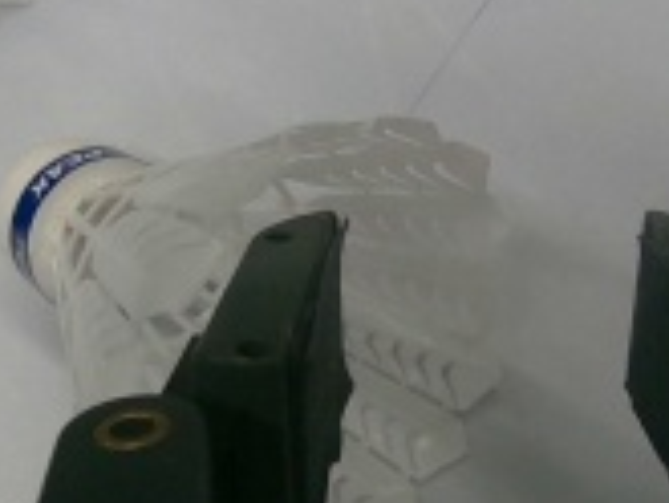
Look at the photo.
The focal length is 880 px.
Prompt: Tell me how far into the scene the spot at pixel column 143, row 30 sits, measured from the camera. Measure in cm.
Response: Roughly 18 cm

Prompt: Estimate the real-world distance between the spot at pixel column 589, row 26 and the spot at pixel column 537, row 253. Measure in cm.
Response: Roughly 5 cm

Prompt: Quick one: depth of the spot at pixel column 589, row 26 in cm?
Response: Roughly 16 cm

